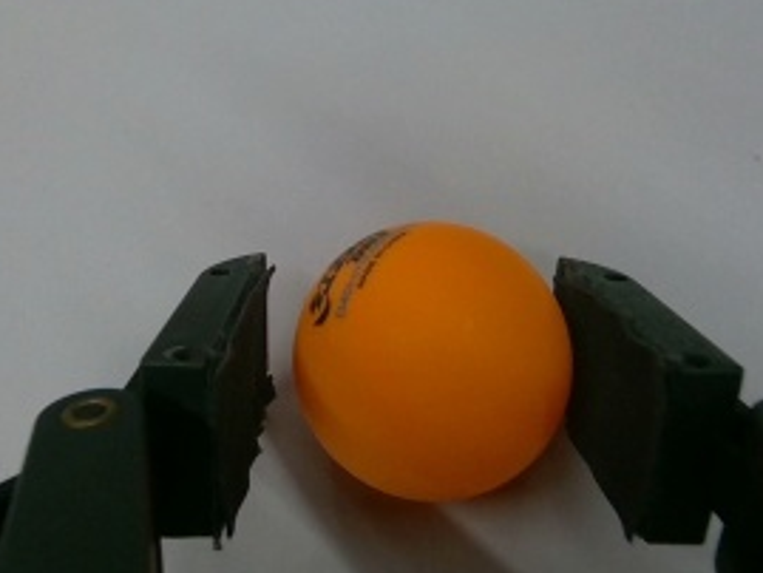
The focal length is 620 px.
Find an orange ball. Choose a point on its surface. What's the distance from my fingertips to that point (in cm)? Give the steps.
Where the fingertips would meet: at (396, 290), depth ≈ 11.2 cm
Orange ball: at (432, 358), depth ≈ 6.5 cm
Ahead = object depth - fingertip depth = 6.5 - 11.2 = -4.7 cm
Right of the fingertips ≈ 0.0 cm
Down from the fingertips ≈ 0.4 cm
Straight-line distance = sqrt(ahead^2 + right^2 + down^2) = sqrt((-4.7)^2 + 0.0^2 + 0.4^2) = 4.7 cm
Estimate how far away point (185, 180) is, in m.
0.133
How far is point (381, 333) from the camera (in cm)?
6.6
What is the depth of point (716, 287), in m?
0.114
